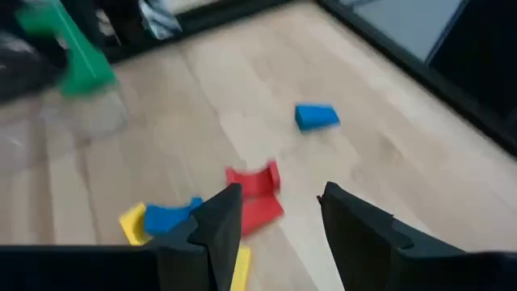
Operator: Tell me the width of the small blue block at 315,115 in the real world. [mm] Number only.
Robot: 34
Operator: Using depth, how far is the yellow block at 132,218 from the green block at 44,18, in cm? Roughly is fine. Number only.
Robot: 19
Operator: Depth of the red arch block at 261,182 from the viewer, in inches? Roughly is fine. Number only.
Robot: 12
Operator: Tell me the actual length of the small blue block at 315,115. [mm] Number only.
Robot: 63
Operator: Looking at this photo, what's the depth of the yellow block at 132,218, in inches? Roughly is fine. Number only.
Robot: 11
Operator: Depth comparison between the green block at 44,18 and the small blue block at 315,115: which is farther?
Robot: small blue block
